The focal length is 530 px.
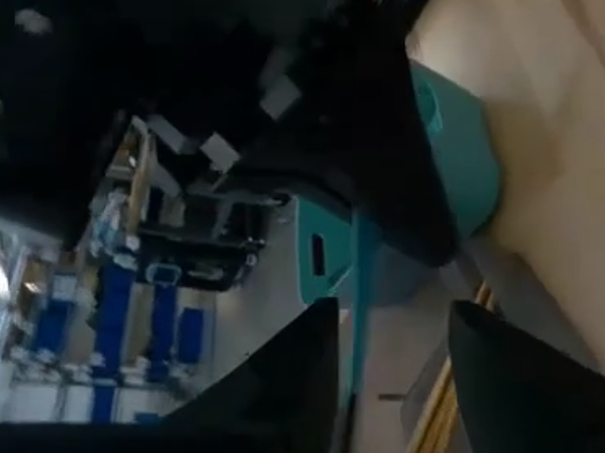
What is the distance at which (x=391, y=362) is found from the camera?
434mm

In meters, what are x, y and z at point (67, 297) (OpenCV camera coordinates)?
(-1.784, 0.552, 4.216)

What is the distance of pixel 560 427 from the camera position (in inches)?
2.34

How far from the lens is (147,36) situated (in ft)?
0.465

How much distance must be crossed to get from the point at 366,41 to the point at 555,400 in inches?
4.56

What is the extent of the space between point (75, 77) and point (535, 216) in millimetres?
264

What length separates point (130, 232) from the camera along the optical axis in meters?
4.024

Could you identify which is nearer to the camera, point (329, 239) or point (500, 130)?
point (500, 130)

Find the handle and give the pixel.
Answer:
(353, 306)

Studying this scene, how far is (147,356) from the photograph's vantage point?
410.4 cm

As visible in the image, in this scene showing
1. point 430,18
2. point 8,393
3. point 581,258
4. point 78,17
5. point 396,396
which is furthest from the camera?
point 8,393

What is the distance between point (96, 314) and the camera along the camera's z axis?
4148mm

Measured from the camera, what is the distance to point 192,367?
13.715 feet

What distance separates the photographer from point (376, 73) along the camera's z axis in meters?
0.153

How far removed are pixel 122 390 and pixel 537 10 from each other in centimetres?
419.8

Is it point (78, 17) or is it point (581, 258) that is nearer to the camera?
point (78, 17)

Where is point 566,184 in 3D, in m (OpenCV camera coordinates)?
(0.152, -0.024, 0.289)
